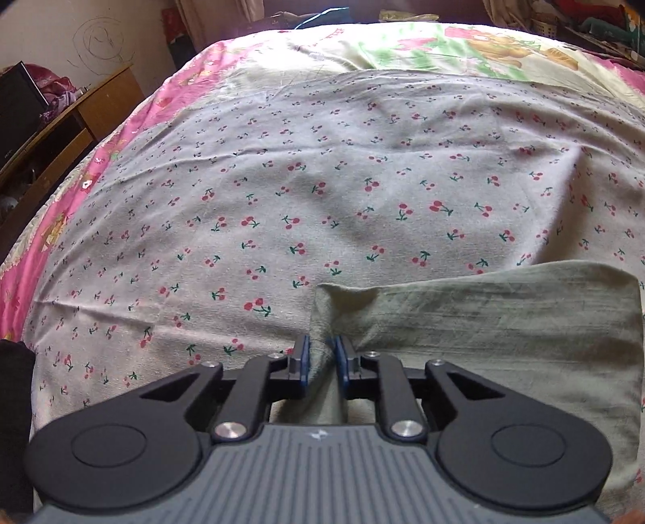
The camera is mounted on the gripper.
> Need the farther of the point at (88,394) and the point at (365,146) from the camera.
the point at (365,146)
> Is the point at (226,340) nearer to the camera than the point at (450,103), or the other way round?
the point at (226,340)
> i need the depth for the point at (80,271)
26.8 cm
